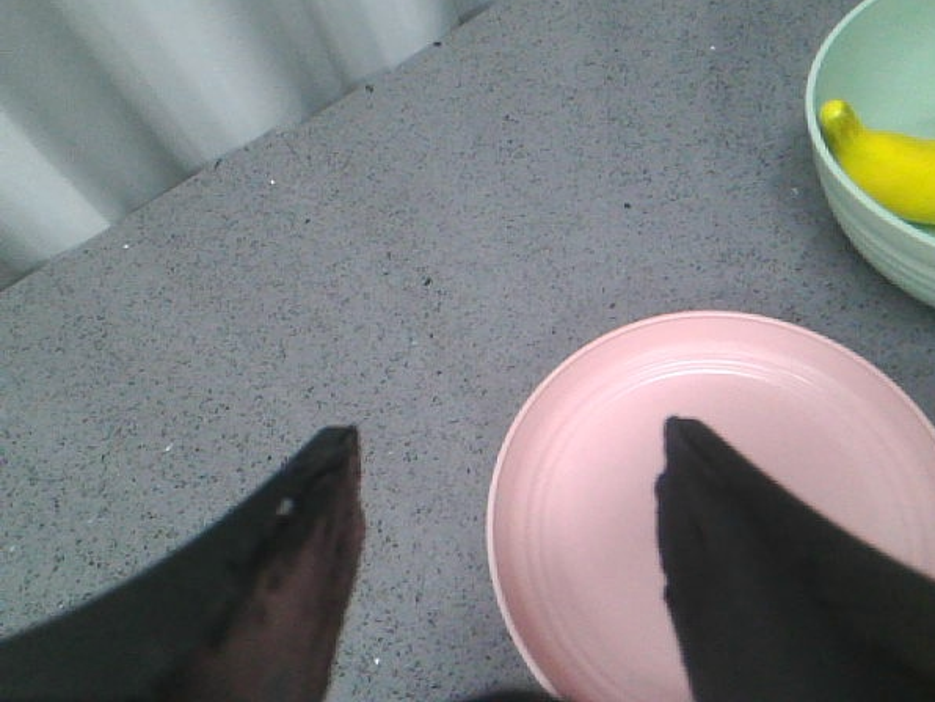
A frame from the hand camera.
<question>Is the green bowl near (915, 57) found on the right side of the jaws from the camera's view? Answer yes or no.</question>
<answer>yes</answer>
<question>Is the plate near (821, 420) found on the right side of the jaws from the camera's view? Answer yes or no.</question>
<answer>yes</answer>
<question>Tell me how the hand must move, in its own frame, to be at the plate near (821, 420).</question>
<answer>right: 14.8 centimetres, then down: 10.7 centimetres, then forward: 21.3 centimetres</answer>
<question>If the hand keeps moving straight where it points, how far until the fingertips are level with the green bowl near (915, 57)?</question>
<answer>31.6 centimetres</answer>
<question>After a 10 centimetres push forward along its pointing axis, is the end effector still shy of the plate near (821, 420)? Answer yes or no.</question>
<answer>yes</answer>
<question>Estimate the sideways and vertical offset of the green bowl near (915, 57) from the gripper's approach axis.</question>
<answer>right: 21.6 centimetres, then up: 4.5 centimetres</answer>
